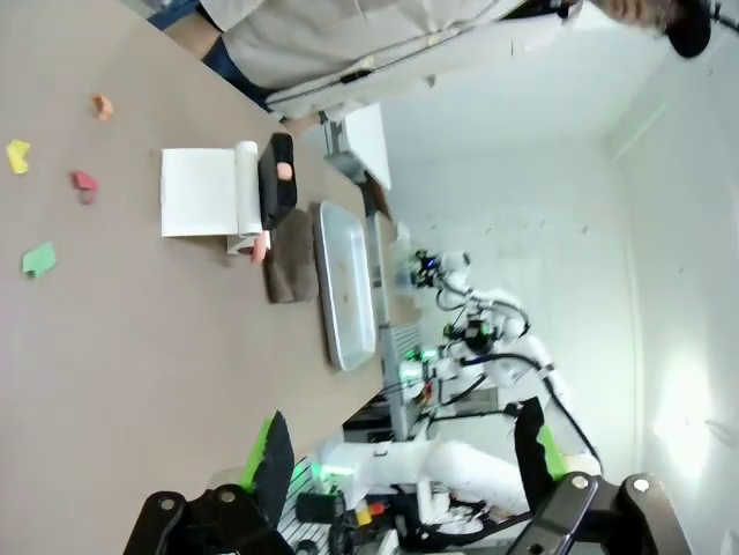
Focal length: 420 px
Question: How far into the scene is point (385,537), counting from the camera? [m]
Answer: approx. 1.180m

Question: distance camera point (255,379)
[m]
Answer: approx. 0.558m

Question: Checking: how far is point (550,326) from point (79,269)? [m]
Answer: approx. 3.845m

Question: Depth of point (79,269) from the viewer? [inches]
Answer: approx. 11.7in

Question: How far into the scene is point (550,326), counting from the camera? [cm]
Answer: approx. 360.9cm

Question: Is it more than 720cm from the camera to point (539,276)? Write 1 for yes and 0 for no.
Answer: 0

